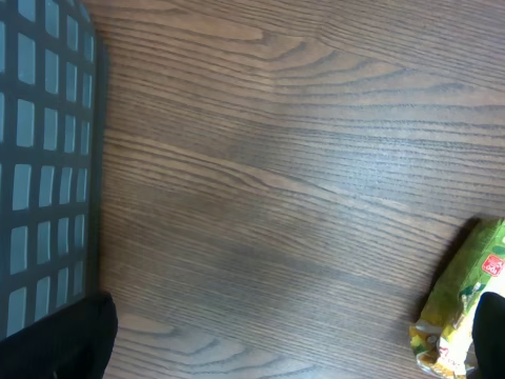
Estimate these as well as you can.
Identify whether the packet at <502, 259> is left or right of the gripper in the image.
right
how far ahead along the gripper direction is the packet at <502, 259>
14.4 cm
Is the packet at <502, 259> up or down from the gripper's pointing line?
down
